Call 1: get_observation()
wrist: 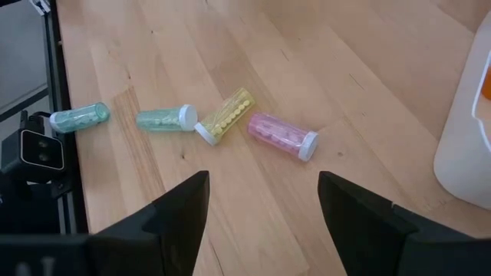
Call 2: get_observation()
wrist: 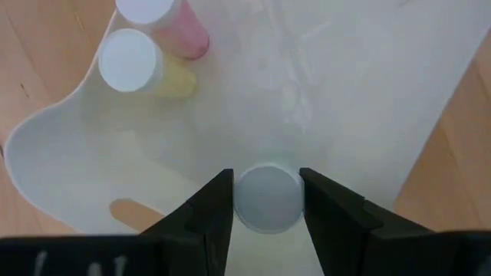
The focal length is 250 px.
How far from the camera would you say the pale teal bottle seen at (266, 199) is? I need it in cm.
Approx. 9.2cm
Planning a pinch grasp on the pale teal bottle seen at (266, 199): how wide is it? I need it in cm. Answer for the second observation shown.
Approx. 2.6cm
